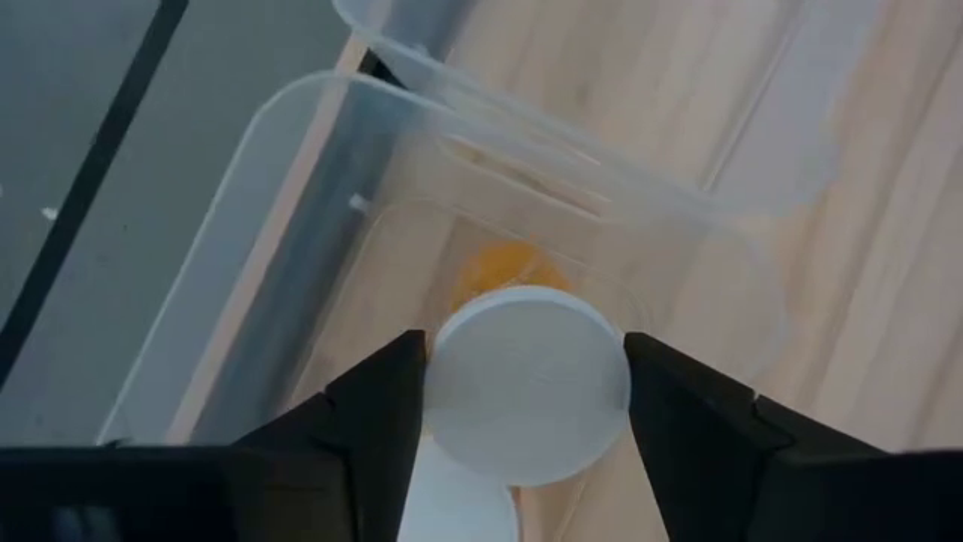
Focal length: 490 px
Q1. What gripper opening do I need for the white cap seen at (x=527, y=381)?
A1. Roughly 4.0 cm.

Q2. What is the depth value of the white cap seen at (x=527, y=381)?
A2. Roughly 9.6 cm.

